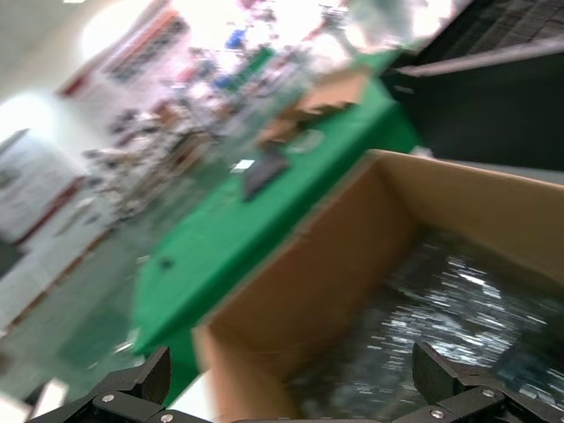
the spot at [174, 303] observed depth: 88cm
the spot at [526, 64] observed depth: 30cm
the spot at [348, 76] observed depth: 118cm
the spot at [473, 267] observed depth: 31cm
